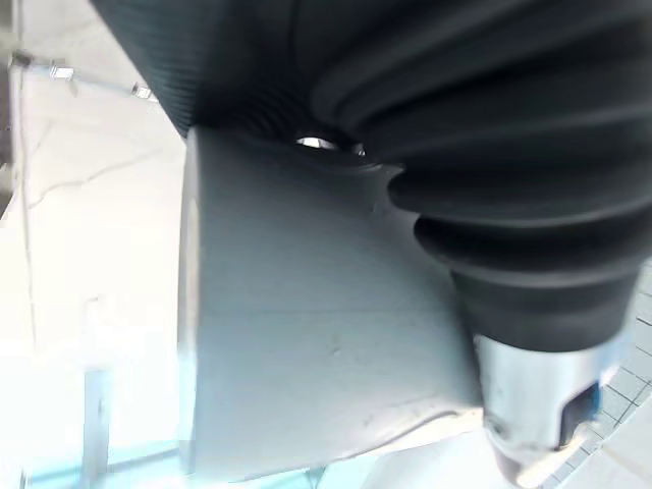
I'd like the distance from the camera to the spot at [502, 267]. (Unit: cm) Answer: I'd estimate 5.5 cm.
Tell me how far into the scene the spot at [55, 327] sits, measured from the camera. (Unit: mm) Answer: 1080 mm.
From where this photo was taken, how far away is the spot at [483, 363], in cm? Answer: 7.4 cm, roughly.
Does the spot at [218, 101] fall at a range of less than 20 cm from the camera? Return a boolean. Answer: True
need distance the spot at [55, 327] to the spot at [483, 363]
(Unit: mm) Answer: The distance is about 1452 mm.
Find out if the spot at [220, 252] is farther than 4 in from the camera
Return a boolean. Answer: False
